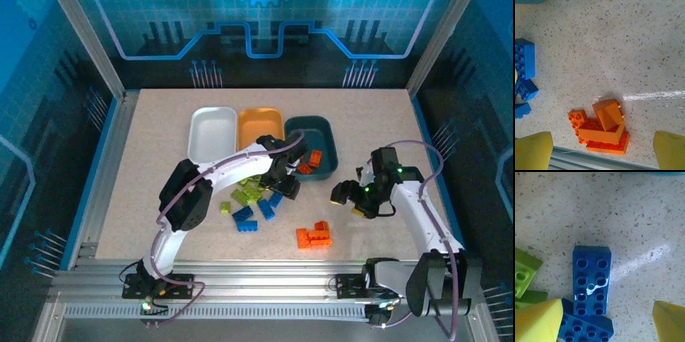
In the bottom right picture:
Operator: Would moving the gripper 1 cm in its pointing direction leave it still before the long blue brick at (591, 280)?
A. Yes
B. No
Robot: A
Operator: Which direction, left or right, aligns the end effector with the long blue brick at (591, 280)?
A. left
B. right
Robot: A
